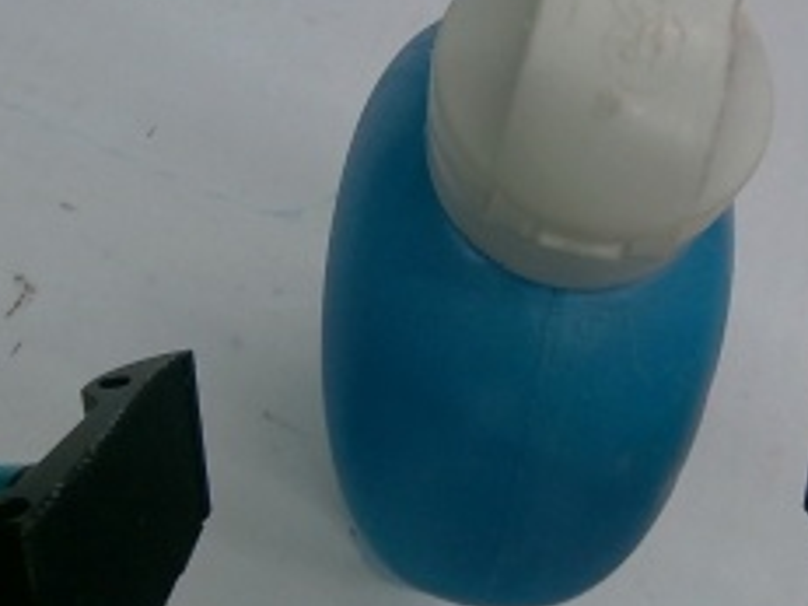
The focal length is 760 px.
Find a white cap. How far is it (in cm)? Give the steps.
Pixel: (599, 113)
Edge pixels: (431, 105), (767, 105)
Apparent span = 767 − 431 = 336 px
Real span ≈ 3.0 cm
Distance = focal length × real span ÷ apparent span = 760 × 3.0 ÷ 336 = 6.8 cm
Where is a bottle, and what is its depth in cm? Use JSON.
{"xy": [557, 148], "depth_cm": 6.4}
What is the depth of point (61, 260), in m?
0.26
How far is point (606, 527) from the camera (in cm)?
9.1
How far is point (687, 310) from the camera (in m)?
0.09
